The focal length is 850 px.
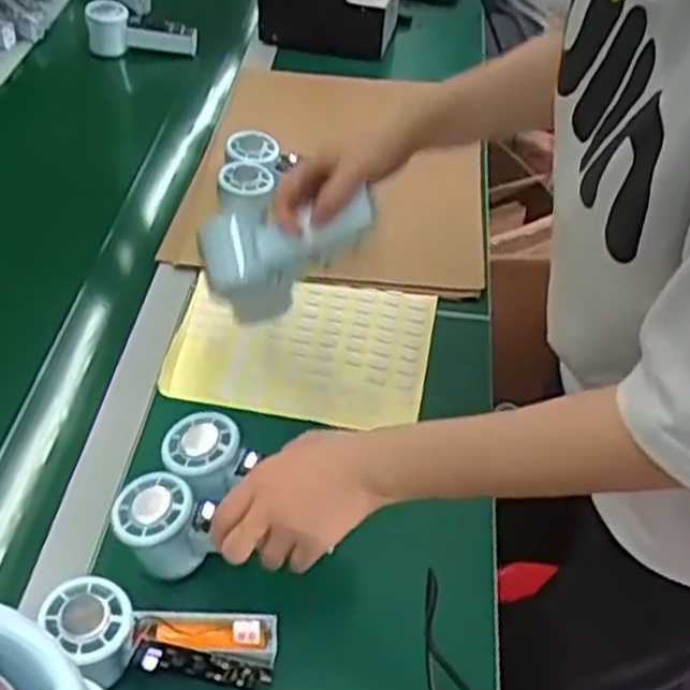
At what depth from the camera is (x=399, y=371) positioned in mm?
774

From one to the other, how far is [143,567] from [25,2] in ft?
2.844

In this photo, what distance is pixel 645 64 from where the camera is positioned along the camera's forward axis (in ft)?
1.712

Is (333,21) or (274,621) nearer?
(274,621)

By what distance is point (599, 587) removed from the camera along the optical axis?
0.709 metres

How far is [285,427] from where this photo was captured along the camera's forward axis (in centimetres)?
73.9

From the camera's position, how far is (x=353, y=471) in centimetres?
54.8

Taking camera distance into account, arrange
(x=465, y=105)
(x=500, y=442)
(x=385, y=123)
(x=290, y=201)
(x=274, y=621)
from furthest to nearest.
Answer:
(x=385, y=123) → (x=465, y=105) → (x=290, y=201) → (x=274, y=621) → (x=500, y=442)

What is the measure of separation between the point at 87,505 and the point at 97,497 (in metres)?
0.012

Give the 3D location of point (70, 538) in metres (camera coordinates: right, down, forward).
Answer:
(-0.264, 0.185, 0.820)

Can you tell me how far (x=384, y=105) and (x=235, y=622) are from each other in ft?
2.480

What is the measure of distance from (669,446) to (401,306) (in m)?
0.418

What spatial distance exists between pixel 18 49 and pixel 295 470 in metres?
0.846

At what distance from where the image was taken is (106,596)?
549 millimetres

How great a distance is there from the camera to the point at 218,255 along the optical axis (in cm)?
67.4

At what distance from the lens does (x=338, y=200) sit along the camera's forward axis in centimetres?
63.5

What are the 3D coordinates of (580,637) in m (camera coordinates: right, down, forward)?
(0.197, 0.245, 0.721)

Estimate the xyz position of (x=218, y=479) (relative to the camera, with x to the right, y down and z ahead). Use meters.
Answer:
(-0.091, 0.097, 0.616)

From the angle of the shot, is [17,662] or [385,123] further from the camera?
[385,123]

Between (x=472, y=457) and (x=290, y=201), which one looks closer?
(x=472, y=457)

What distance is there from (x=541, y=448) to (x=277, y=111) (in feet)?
2.480

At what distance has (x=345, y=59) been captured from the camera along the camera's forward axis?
112.3 centimetres

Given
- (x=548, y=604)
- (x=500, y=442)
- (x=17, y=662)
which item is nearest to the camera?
(x=17, y=662)
